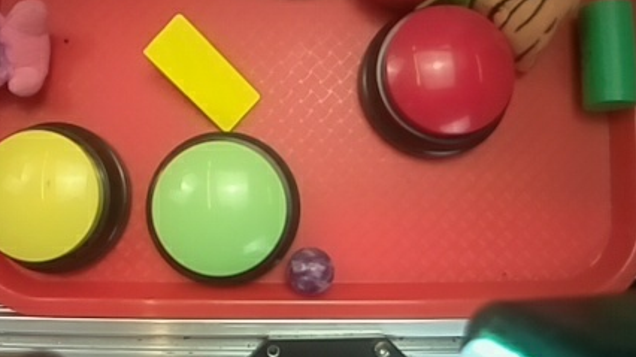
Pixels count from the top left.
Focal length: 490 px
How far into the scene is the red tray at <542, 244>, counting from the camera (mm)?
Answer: about 287mm
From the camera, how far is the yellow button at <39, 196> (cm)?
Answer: about 25.5cm
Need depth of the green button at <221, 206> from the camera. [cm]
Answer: about 25.3cm
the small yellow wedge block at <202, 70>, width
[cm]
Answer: about 3.1cm
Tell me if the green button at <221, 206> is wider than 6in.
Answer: no
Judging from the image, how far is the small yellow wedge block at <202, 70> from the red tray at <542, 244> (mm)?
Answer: about 223mm
